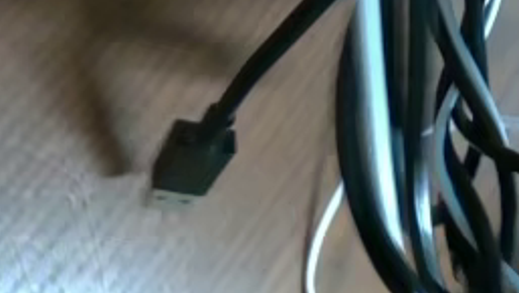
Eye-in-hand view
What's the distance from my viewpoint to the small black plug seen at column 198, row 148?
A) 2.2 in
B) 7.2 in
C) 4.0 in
B)
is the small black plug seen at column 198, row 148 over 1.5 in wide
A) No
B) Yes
A)
